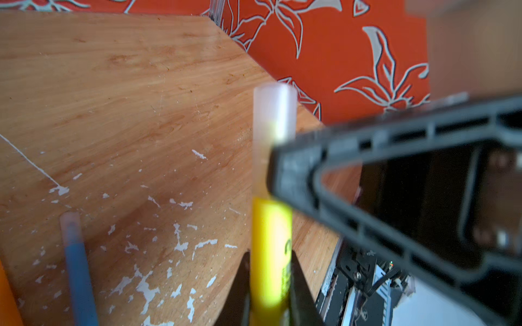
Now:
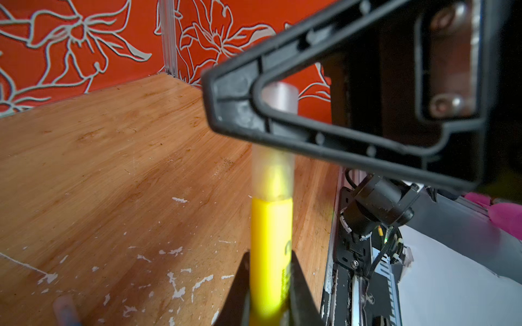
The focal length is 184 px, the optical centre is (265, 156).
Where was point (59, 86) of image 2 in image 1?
out of view
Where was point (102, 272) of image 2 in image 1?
[112, 201]
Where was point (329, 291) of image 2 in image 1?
[324, 293]
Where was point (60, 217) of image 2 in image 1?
[81, 133]
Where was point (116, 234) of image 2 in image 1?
[131, 168]
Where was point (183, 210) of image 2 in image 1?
[200, 166]
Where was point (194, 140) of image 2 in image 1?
[224, 97]
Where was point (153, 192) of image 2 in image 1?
[174, 138]
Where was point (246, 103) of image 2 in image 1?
moved
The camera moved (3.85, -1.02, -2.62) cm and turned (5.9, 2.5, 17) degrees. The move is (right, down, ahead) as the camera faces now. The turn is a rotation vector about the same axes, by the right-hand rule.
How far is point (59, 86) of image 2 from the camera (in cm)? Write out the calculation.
Match in image 1: out of view, so can't triangulate
Depth by eye ≈ 46.9 cm
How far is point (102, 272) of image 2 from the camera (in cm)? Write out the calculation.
Match in image 1: (112, 201)
Lens distortion: small, but non-square pixels can throw off triangulation
Depth by eye ≈ 24.9 cm
